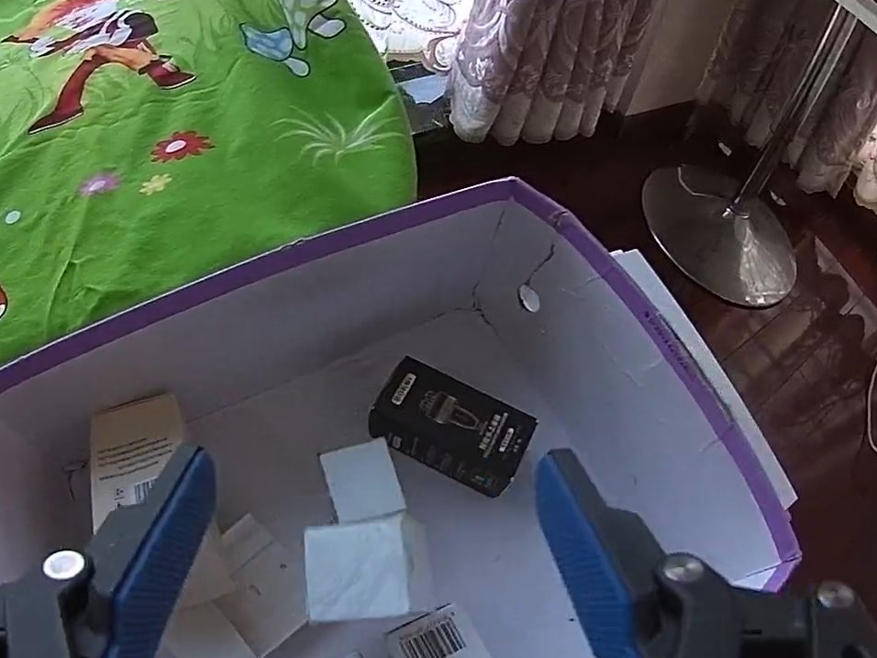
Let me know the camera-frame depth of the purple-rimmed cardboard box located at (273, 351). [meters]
0.305 meters
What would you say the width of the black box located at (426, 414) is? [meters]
0.049 meters
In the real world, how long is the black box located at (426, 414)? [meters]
0.082 meters
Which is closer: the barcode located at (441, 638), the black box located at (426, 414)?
The barcode
